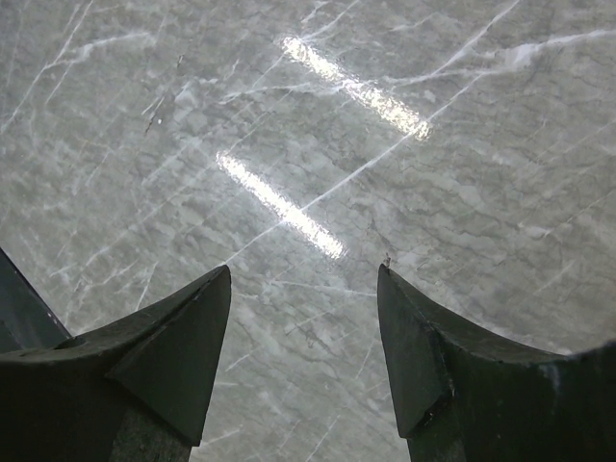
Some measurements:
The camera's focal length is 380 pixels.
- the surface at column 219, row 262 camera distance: 31.8cm.
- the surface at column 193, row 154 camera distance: 32.2cm.
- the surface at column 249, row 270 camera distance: 30.6cm.
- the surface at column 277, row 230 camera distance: 29.3cm.
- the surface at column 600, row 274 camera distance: 21.1cm.
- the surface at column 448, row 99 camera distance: 23.8cm.
